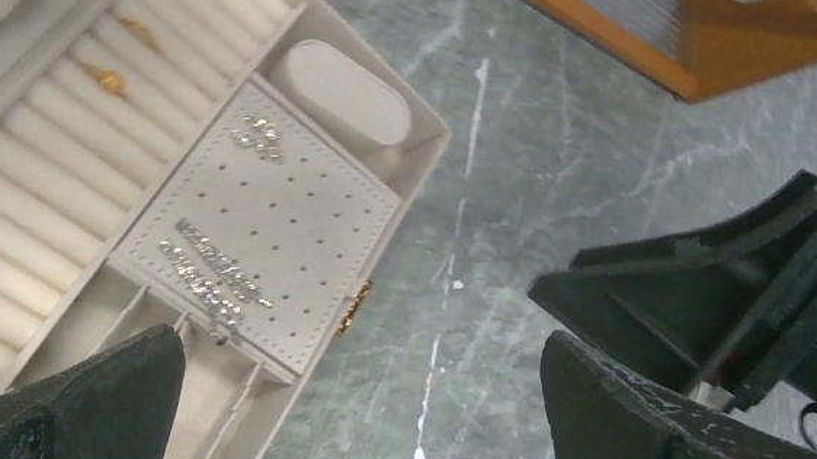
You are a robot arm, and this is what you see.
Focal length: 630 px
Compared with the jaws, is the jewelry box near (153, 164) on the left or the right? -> Left!
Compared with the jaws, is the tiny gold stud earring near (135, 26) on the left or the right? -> Left!
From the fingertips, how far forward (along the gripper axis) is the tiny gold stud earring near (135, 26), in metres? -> About 0.172 metres, forward only.
